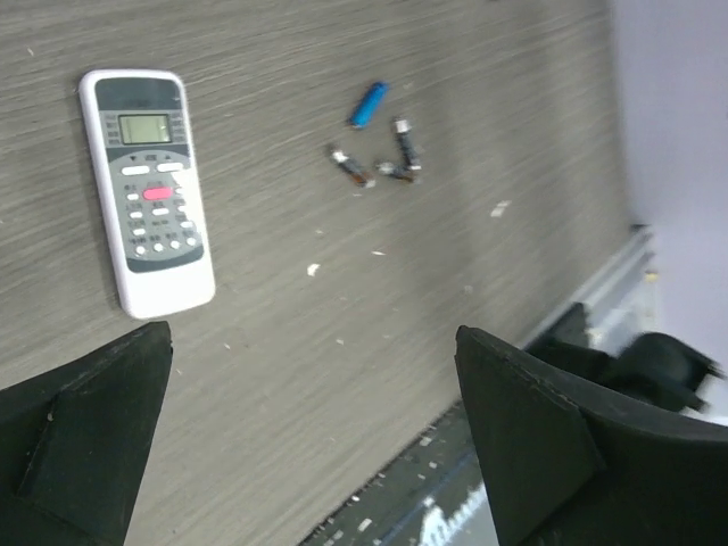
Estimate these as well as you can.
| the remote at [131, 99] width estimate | 5 cm |
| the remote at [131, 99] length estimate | 13 cm |
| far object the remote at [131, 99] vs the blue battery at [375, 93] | the blue battery |
